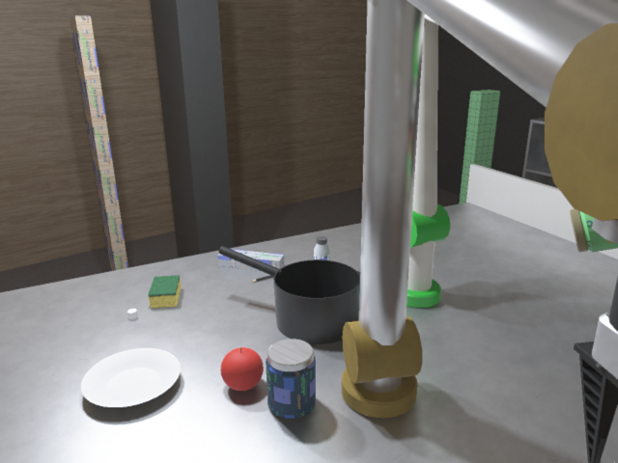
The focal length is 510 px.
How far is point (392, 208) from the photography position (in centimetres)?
80.3

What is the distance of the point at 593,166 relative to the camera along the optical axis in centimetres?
29.7

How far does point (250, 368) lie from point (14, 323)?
0.651 m

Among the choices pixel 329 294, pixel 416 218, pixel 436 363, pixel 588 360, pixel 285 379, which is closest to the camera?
pixel 588 360

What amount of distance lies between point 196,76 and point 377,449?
196.4 centimetres

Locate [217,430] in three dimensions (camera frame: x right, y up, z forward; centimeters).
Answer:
(-15.7, -34.4, 88.7)

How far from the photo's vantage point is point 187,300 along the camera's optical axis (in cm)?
132.0

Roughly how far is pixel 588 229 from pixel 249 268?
921 mm

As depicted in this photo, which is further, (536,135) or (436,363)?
(536,135)

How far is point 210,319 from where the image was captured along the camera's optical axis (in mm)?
1230

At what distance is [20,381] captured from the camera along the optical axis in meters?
1.017

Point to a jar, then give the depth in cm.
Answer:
(291,378), 87.5 cm

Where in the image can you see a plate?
(130, 377)

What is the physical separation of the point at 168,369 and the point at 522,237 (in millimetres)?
1222

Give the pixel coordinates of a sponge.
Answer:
(164, 291)

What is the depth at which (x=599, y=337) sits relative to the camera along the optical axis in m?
0.366

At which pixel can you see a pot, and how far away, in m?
(310, 283), 1.288 m

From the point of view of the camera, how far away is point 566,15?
35.4 centimetres

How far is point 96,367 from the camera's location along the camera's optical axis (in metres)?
1.020

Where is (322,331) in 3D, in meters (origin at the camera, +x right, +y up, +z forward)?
(0.028, -0.217, 1.117)

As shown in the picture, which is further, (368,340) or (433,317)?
(433,317)
